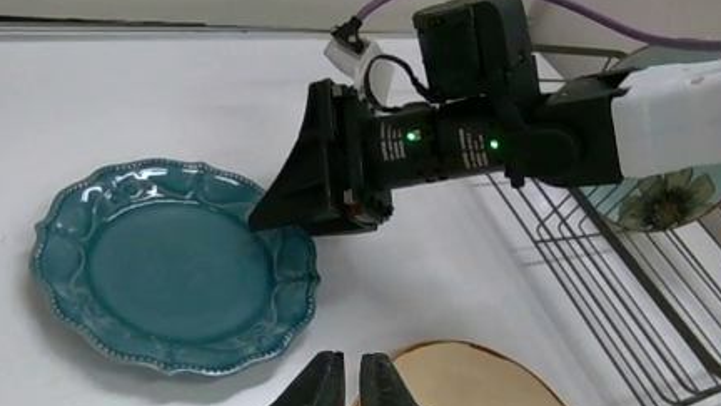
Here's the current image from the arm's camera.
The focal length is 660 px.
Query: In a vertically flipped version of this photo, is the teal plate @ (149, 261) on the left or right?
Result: left
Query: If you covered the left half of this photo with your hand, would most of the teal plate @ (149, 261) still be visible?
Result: no
